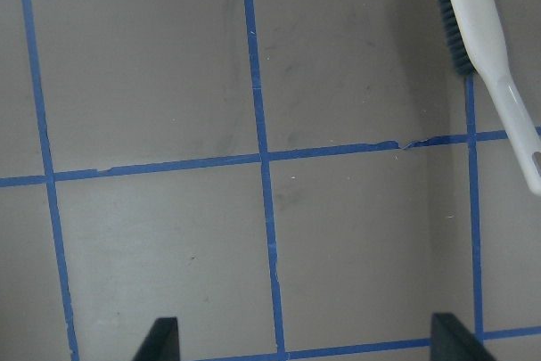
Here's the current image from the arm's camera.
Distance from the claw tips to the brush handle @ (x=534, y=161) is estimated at 0.341m.
